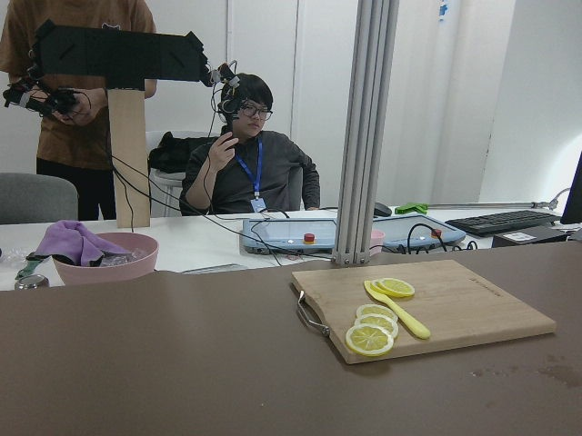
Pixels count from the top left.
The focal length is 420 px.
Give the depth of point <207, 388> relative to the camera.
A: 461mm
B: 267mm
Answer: A
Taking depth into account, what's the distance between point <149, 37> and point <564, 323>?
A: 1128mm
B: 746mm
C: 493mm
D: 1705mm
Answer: A
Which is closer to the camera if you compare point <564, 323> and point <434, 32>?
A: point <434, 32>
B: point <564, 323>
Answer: B
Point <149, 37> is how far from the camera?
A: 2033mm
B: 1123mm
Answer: B
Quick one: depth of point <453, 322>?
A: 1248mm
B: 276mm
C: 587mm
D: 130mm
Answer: C
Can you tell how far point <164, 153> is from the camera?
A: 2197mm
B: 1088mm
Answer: A
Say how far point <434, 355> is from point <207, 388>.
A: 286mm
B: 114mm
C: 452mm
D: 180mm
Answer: A
